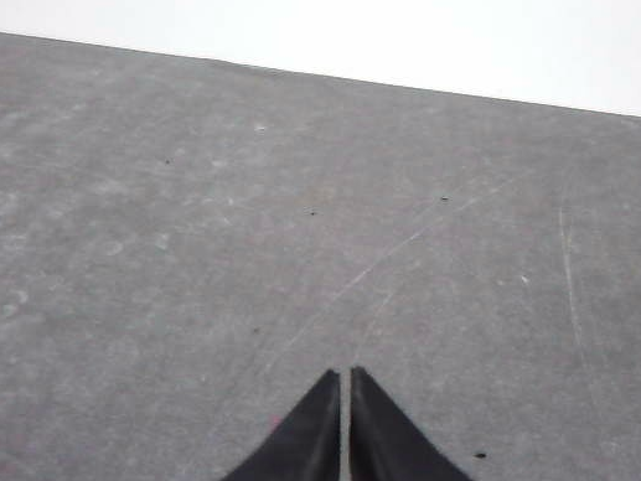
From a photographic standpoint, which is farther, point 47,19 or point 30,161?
point 47,19

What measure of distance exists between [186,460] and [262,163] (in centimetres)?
28.7

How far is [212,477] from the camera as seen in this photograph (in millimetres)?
224

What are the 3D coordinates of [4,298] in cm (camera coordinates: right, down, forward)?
(-16.6, 3.1, 30.4)

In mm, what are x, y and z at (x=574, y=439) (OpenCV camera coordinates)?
(118, 93, 256)

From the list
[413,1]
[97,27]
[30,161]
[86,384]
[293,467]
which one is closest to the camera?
[293,467]

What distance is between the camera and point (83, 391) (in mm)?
256

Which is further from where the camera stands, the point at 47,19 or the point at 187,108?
the point at 47,19

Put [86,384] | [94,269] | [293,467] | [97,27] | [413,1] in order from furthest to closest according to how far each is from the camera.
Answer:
[97,27], [413,1], [94,269], [86,384], [293,467]

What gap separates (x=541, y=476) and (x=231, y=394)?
142mm

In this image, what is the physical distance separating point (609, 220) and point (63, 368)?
40.3cm

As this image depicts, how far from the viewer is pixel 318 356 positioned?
0.287 meters

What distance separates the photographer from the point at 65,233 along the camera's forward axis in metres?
0.359

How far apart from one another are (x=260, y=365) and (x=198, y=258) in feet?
0.323

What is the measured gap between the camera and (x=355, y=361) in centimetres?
28.6

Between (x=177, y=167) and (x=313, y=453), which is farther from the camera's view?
(x=177, y=167)

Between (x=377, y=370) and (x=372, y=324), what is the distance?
3.5 centimetres

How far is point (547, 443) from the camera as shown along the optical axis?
0.828 feet

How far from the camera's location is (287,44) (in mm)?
685

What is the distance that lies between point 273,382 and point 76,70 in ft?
1.623

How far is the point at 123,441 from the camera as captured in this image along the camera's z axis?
0.235 m

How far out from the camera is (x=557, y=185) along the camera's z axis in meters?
0.493

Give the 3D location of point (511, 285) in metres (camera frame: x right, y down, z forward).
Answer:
(0.123, 0.029, 0.355)
